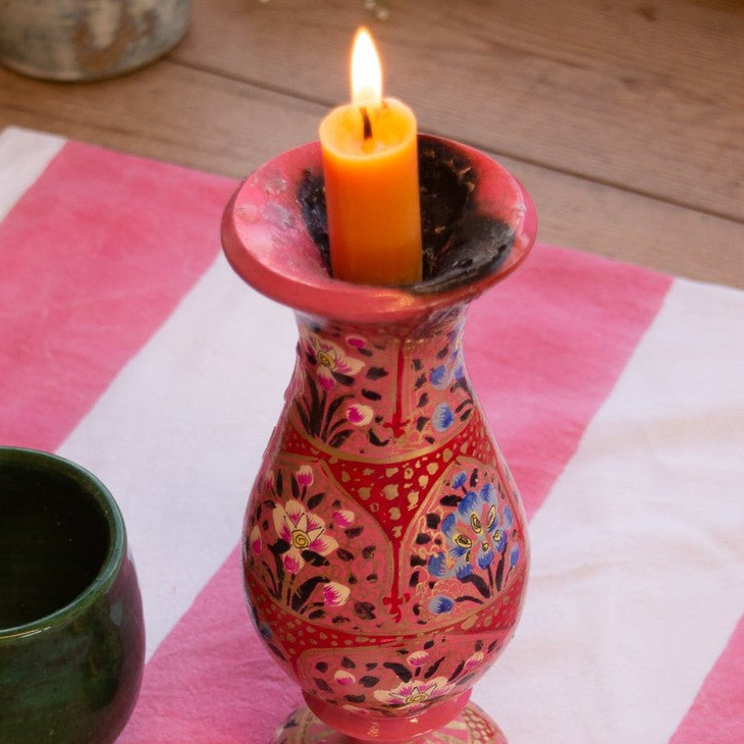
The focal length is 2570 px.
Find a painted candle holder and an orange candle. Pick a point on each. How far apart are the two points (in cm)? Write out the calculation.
Painted candle holder: pixel (385, 534), depth ~ 67.2 cm
Orange candle: pixel (371, 179), depth ~ 62.8 cm
Difference across the image ~ 8.8 cm
Depth difference = 67.2 - 62.8 = 4.4 cm
Total distance = sqrt(difference across the image**2 + depth difference**2) = sqrt(8.8**2 + 4.4**2) = 9.8 cm
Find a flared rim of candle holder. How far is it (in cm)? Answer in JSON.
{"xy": [300, 241], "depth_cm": 65.5}
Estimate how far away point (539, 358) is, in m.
0.931
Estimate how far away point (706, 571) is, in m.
0.842
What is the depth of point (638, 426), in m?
0.896
